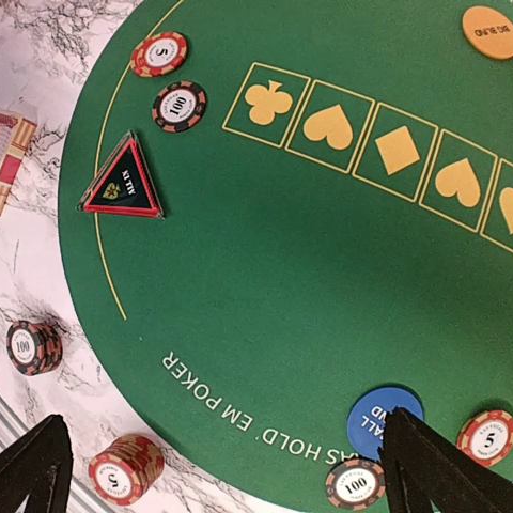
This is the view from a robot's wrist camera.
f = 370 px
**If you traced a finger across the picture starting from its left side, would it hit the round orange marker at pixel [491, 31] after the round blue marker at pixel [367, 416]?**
Yes.

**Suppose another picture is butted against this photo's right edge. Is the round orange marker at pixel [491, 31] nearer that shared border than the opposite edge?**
Yes.

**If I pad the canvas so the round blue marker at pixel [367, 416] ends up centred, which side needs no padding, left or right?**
Left.

